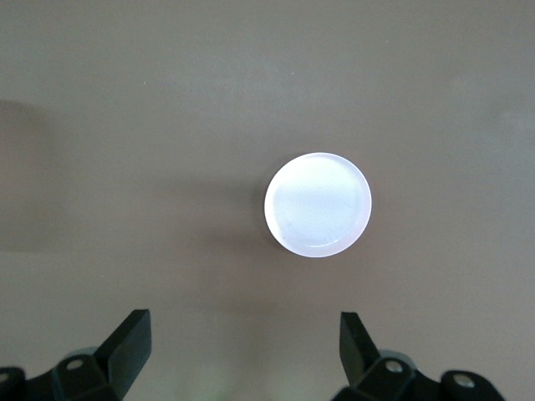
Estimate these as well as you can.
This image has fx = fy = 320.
Prompt: The plate width?
[A] 42 millimeters [B] 185 millimeters [C] 88 millimeters
Response: B

Prompt: Looking at this photo, what's the depth of the plate?
[A] 1266 millimeters [B] 849 millimeters [C] 569 millimeters [D] 382 millimeters
Response: C

